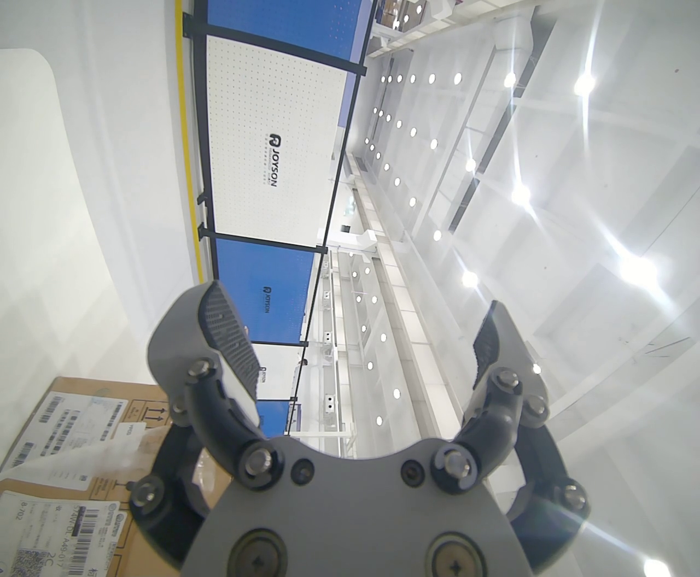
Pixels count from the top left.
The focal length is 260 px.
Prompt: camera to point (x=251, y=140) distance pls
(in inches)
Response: Approximately 77.5 in.

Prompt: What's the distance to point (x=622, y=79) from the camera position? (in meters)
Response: The camera is 3.021 m from point (x=622, y=79).

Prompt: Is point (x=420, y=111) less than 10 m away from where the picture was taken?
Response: yes

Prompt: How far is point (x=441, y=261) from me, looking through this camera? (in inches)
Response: Its depth is about 242.5 in.

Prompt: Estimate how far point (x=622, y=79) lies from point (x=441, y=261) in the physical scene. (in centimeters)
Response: About 414.5 cm, straight-line.

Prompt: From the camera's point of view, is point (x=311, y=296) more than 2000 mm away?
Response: yes

